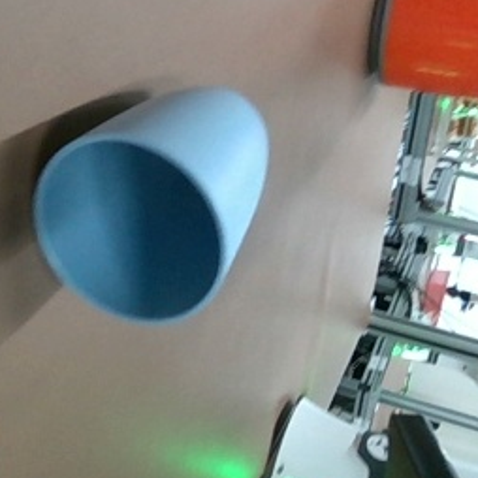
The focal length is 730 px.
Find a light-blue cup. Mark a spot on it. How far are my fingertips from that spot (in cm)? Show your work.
Where the fingertips would meet: at (187, 458), depth ≈ 16.4 cm
Light-blue cup: at (145, 204), depth ≈ 32.2 cm
Ahead = object depth - fingertip depth = 32.2 - 16.4 = 15.8 cm
Right of the fingertips ≈ -2.8 cm
Down from the fingertips ≈ -5.3 cm
Distance = √(ahead² + right² + down²) = √(15.8² + (-2.8)² + (-5.3)²) = 16.9 cm
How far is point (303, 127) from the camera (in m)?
0.661
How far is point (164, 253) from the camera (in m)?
0.312
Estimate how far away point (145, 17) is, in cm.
33.0
